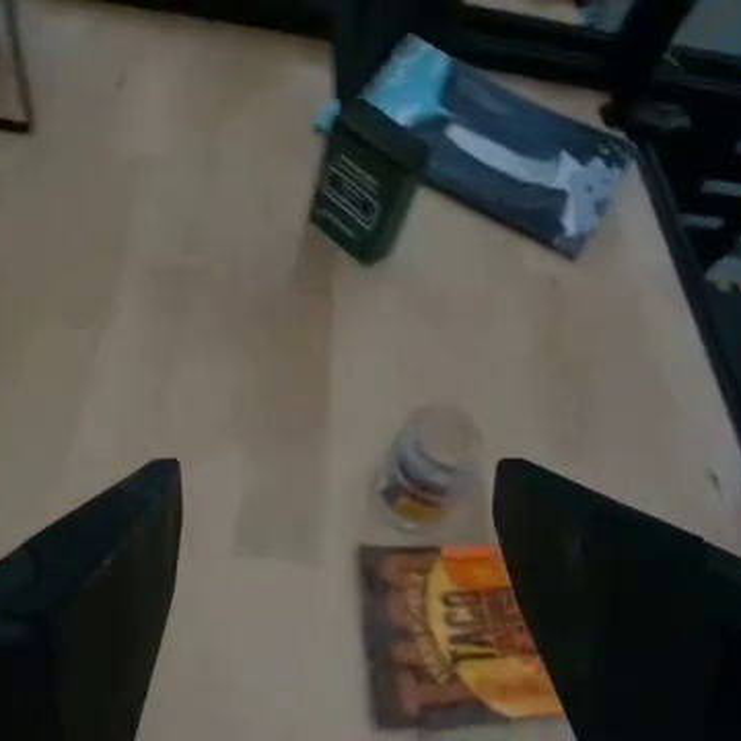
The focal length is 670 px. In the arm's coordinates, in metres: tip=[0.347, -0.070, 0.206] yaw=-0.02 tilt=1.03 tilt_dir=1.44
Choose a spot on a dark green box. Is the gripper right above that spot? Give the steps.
Dark green box: pixel (367, 186)
Going straight down, the gripper lands at: (223, 737)
Error right in the picture: about 0.062 m
Error up in the picture: about 0.276 m
Picture right, in the arm's axes = (cos(yaw), sin(yaw)) = (cos(-0.02), sin(-0.02)) = (1.000, -0.020)
Picture up, in the arm's axes = (-sin(yaw), cos(yaw)) = (0.020, 1.000)
Move = error right * picture right + error up * picture up = 0.062 * (1.000, -0.020) + 0.276 * (0.020, 1.000) = (0.068, 0.275) m
Target = tip + move = (0.347, -0.070) + (0.068, 0.275) = (0.415, 0.205) m
Length of the move = sqrt(0.068^2 + 0.275^2) = 0.283 m
Lined up (within 0.02 m)? 0.283 >= 0.02, so no
